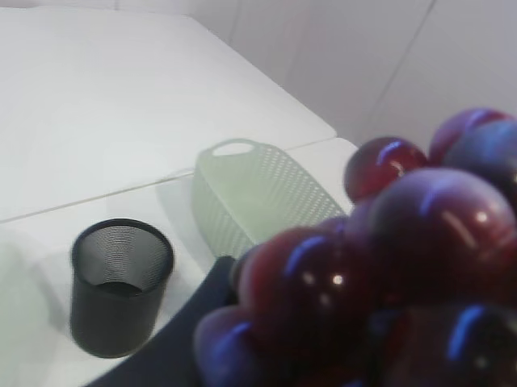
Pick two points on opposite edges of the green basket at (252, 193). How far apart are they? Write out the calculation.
Actual span: about 16.4 cm
Opposite edges: (194, 214), (304, 169)
Apparent span = sqrt((304 - 194)^2 + (214 - 169)^2) = 119 px
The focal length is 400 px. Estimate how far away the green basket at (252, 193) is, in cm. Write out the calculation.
Depth = focal length * actual span / apparent span = 400 * 16.4 / 119 = 55.1 cm
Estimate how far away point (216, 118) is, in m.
0.76
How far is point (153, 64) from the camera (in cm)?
83.8
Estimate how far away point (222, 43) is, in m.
1.07
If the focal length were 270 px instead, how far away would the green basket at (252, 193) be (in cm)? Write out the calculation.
Depth = focal length * actual span / apparent span = 270 * 16.4 / 119 = 37.2 cm
